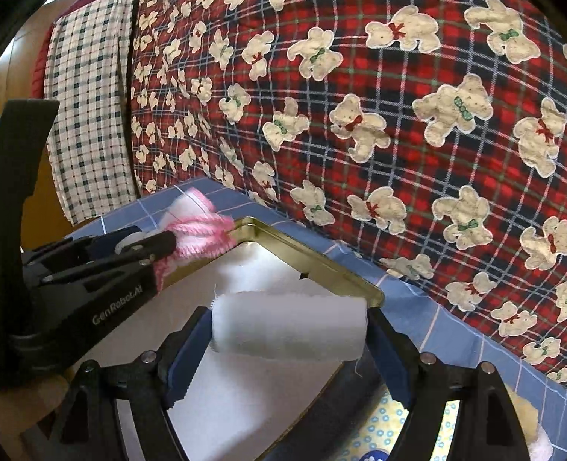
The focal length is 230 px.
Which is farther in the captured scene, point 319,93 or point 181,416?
point 319,93

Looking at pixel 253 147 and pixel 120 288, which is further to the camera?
pixel 253 147

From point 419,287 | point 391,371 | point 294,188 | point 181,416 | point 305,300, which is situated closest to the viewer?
point 391,371

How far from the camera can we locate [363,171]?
0.802ft

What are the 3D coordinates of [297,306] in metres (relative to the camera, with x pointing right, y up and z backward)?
(0.007, -0.035, -0.104)

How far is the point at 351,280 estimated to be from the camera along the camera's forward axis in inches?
8.96

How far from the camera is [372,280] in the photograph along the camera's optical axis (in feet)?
0.920

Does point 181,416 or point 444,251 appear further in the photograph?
point 444,251

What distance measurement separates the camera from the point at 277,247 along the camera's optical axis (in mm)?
291

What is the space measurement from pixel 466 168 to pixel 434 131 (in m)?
0.047

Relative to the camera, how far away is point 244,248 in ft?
1.005

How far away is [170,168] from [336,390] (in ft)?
2.334

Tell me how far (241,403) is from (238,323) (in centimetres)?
10.8

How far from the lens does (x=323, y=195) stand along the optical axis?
0.303 m

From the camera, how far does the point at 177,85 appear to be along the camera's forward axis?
1.390 ft

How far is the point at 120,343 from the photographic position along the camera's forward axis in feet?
0.561

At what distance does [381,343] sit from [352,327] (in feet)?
0.053

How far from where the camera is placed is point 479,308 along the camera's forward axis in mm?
207

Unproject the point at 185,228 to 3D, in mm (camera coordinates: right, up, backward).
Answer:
(-77, 3, -171)

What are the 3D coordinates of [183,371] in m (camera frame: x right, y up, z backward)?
(-0.039, -0.052, -0.070)

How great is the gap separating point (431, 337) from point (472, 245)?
0.375ft

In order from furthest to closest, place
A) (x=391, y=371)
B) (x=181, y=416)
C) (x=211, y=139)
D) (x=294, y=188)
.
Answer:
(x=211, y=139)
(x=294, y=188)
(x=181, y=416)
(x=391, y=371)

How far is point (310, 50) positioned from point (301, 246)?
0.764ft
